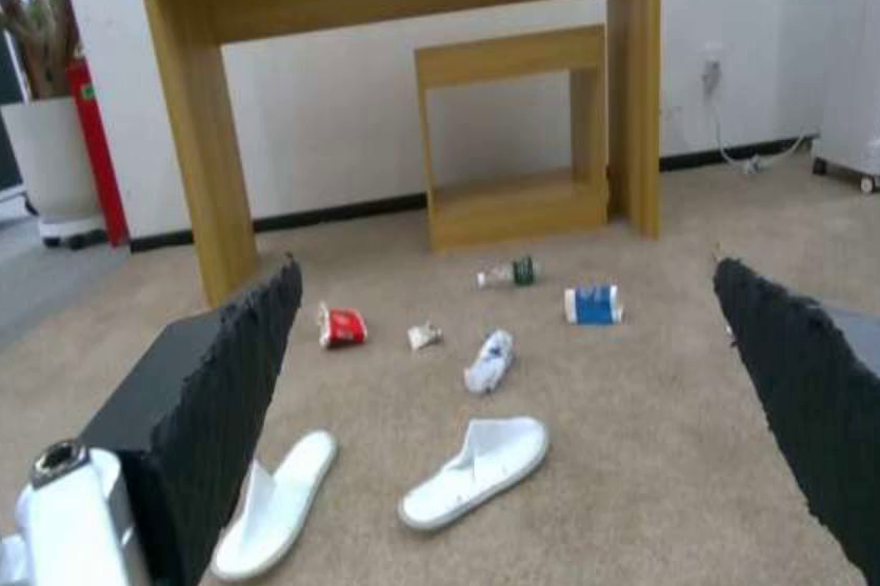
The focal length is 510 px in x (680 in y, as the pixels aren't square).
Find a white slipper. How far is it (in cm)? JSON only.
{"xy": [502, 449], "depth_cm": 78.3}
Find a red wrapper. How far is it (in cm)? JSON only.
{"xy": [341, 326], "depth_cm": 117.2}
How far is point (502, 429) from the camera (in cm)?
79.6
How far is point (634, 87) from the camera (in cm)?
150.5
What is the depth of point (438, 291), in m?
1.377
